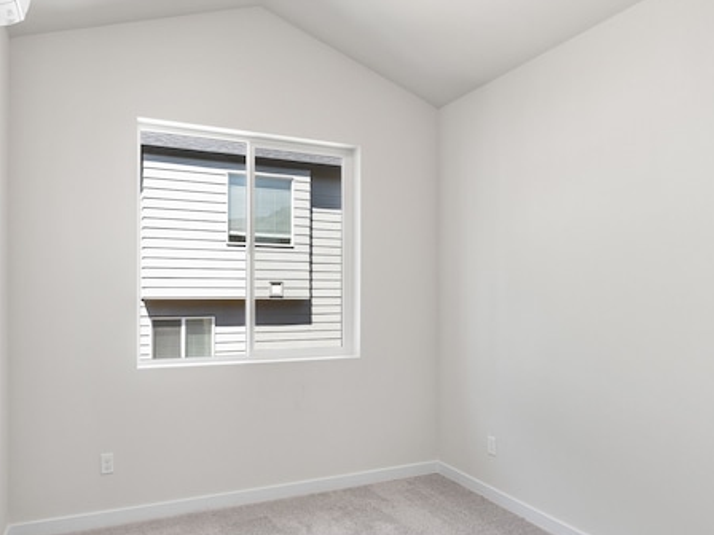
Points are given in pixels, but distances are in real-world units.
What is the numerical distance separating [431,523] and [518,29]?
2.63 meters

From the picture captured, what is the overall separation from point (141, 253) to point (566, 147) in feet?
7.74

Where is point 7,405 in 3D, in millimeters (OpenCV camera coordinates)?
(-1742, 686, 2478)

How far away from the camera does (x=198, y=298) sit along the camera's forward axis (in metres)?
3.18

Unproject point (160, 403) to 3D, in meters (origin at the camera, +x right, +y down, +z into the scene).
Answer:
(-1.10, 0.76, 2.86)

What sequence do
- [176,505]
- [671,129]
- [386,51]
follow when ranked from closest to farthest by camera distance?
[671,129], [176,505], [386,51]

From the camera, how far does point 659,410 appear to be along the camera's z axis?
2.41 metres

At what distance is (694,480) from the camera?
7.46ft

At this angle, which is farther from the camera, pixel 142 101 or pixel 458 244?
pixel 458 244

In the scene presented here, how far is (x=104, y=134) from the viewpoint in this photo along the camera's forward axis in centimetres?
280

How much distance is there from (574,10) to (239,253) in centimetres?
216

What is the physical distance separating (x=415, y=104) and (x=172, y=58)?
1.63 meters

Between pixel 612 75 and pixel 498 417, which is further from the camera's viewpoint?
pixel 498 417

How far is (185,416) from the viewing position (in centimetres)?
293

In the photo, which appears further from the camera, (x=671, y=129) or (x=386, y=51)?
(x=386, y=51)

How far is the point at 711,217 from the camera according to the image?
226cm

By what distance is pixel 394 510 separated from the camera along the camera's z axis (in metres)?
3.05

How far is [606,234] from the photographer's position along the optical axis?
2.67 meters

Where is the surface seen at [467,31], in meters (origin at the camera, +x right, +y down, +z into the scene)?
(0.57, -1.25, 2.99)

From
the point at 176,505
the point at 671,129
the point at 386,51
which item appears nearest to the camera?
the point at 671,129

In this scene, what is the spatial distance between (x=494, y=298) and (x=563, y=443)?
2.95 ft

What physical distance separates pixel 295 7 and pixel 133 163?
1.32 meters

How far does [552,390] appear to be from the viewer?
290 cm
